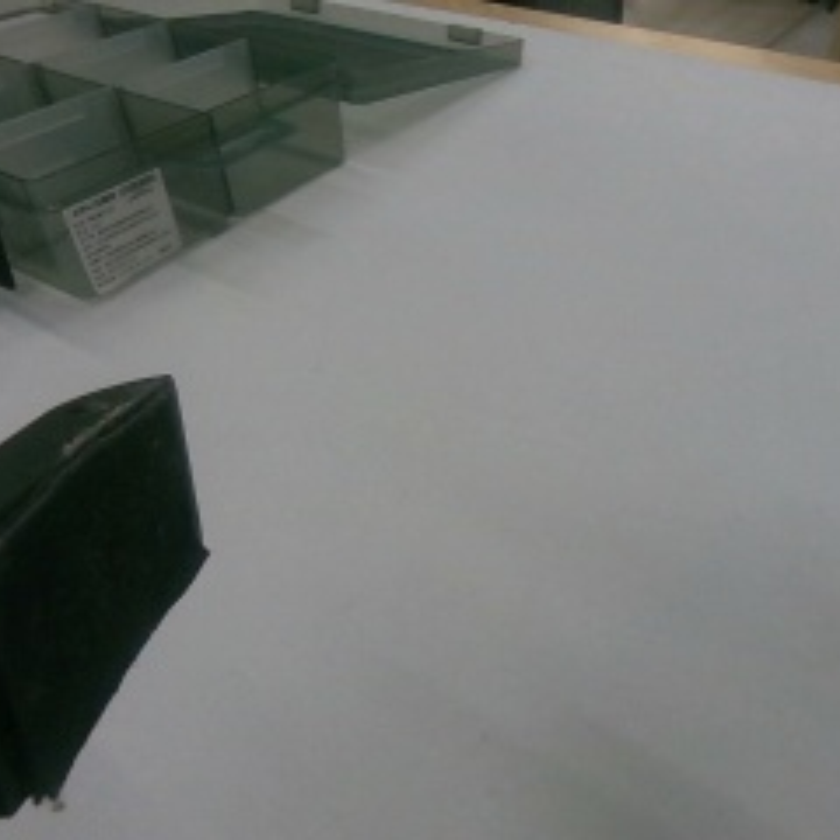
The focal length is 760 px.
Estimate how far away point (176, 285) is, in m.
0.251
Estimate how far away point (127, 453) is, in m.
0.075
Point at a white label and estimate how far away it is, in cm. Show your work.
Location: (124, 225)
Edges: (78, 252), (171, 212)
Apparent size = √((171 − 78)² + (252 − 212)²) = 101 px
Actual size ≈ 3.2 cm
Distance = focal length × actual size / apparent size = 760 × 3.2 / 101 = 24.1 cm
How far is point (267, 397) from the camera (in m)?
0.210
